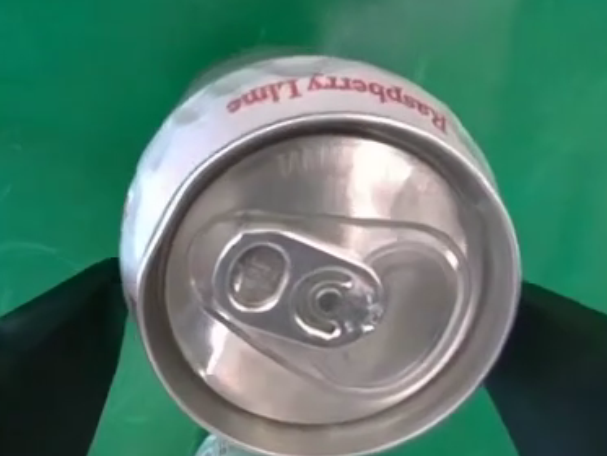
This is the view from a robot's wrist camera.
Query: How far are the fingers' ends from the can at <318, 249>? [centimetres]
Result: 3.0 cm
